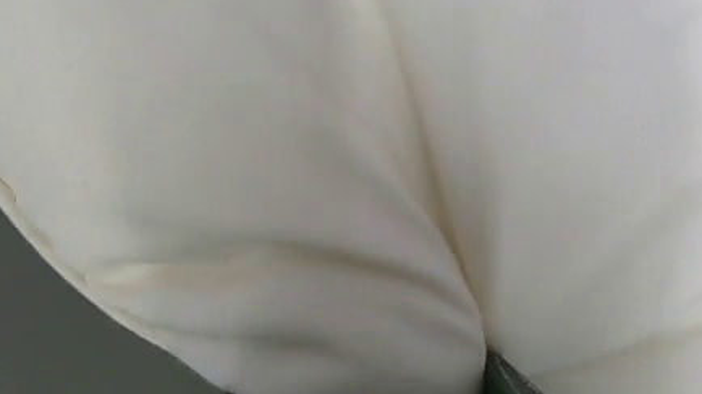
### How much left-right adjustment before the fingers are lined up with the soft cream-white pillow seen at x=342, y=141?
Left: 0.9 cm

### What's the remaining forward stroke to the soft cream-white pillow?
Approx. 3.3 cm

